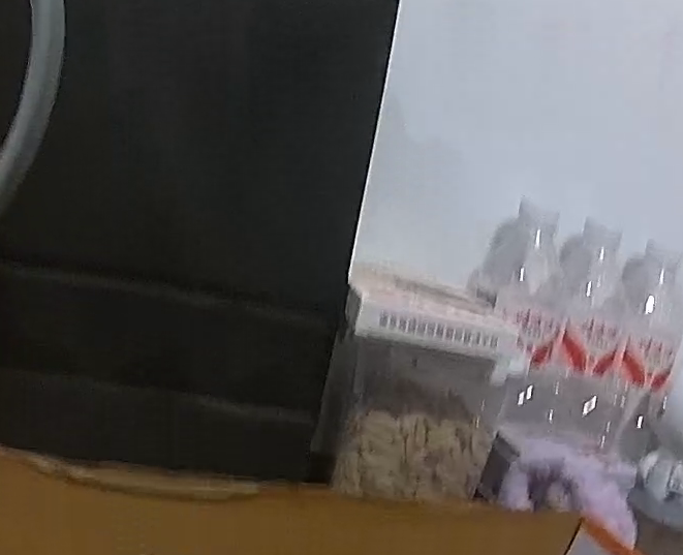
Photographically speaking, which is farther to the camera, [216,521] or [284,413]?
[284,413]

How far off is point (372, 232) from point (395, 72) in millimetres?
123

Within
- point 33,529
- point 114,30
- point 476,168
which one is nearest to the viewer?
point 33,529

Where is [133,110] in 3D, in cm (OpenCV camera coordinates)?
(-11.7, -10.1, 43.5)

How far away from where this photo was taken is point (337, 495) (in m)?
0.346

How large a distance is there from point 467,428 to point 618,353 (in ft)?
0.609

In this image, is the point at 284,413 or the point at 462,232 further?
the point at 462,232

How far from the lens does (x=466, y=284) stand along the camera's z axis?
615 millimetres

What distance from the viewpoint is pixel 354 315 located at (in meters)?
0.434

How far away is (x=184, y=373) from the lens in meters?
0.456

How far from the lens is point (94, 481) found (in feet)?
1.036

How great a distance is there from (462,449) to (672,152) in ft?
1.130

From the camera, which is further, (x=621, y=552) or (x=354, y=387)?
(x=354, y=387)

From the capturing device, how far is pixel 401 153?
22.99 inches

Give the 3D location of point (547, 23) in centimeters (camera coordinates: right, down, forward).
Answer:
(16.9, -20.9, 58.9)

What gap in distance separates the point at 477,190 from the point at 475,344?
195 mm

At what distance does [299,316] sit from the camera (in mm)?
461

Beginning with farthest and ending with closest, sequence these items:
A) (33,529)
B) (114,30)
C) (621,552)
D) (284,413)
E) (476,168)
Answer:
1. (476,168)
2. (284,413)
3. (114,30)
4. (621,552)
5. (33,529)

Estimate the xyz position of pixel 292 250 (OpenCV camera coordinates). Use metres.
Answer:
(-0.028, -0.016, 0.455)

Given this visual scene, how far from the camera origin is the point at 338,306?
1.519ft

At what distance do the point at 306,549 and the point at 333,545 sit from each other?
0.52 inches

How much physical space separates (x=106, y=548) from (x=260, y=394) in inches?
6.38

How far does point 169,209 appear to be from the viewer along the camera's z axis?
1.458 feet
